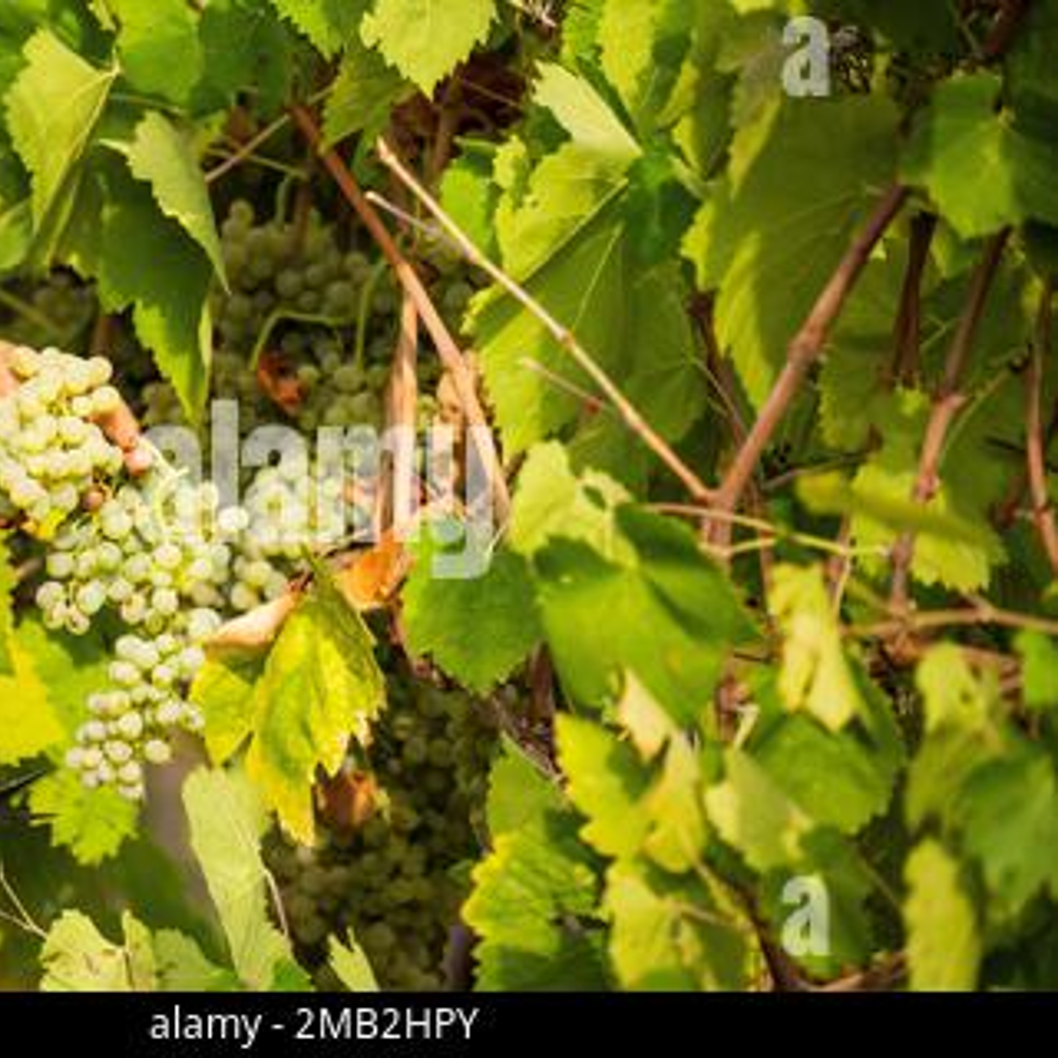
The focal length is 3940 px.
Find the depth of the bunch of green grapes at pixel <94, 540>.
The bunch of green grapes at pixel <94, 540> sits about 1.96 m away.
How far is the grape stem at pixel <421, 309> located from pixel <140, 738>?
That's roughly 0.27 m.
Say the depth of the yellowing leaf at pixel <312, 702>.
That's 1.98 m.
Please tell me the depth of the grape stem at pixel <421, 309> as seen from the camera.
It's roughly 2.07 m from the lens.
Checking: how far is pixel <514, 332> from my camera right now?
Pixel <514, 332> sits about 1.88 m away.
